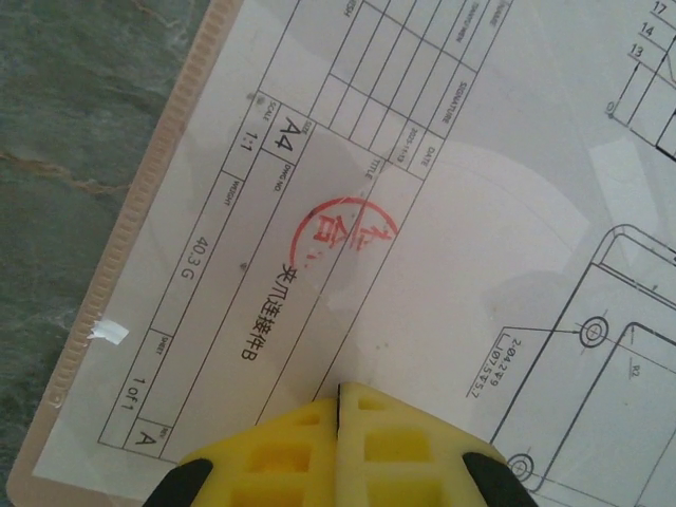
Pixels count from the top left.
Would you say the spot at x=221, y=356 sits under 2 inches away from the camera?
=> No
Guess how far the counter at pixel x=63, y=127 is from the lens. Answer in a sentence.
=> I'd estimate 2.9 inches.
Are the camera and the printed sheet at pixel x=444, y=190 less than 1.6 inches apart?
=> No
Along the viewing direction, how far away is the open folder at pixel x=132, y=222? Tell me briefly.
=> Approximately 3.1 inches.
